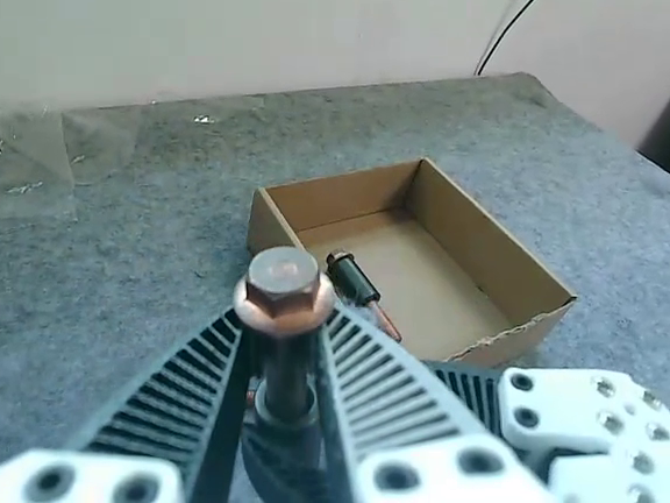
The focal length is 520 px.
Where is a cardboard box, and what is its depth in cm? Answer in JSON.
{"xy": [468, 296], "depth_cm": 38.0}
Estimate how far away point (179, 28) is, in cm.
46.6
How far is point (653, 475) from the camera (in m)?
0.115
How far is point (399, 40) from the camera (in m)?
0.598
